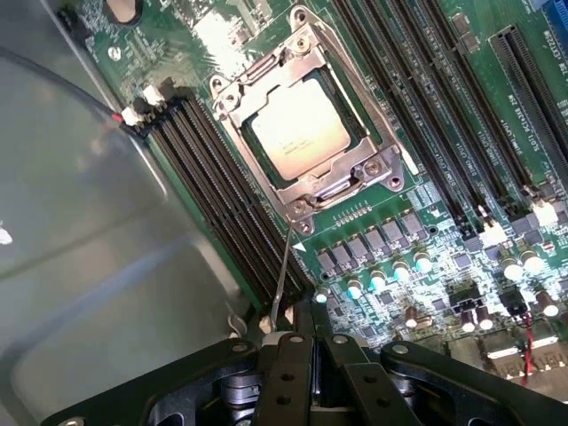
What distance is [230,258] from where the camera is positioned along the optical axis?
231mm

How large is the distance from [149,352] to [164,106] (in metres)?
0.130

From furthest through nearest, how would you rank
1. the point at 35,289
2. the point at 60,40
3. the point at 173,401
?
the point at 60,40
the point at 35,289
the point at 173,401

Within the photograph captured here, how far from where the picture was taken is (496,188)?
16.4 cm

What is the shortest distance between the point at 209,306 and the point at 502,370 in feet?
0.539

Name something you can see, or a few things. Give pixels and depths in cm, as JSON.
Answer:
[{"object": "thin socket lever", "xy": [283, 268], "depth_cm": 20.8}, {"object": "green motherboard", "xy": [461, 133], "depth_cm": 16.2}, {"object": "cpu", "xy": [297, 133], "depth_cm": 18.1}]

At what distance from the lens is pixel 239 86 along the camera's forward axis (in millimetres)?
186

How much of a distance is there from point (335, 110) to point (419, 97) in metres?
0.039

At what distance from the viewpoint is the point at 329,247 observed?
20.5cm

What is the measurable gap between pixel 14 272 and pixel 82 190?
0.173 ft

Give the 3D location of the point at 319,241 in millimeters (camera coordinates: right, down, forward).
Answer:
(21, 15, 206)

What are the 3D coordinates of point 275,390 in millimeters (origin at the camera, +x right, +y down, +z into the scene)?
(-2, 40, 79)

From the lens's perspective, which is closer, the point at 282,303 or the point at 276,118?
the point at 276,118

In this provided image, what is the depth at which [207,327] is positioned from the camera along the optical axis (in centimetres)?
20.5

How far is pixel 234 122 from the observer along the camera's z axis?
19.2 cm

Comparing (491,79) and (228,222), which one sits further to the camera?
(228,222)

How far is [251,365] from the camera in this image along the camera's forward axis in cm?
10.1

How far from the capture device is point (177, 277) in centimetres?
20.2
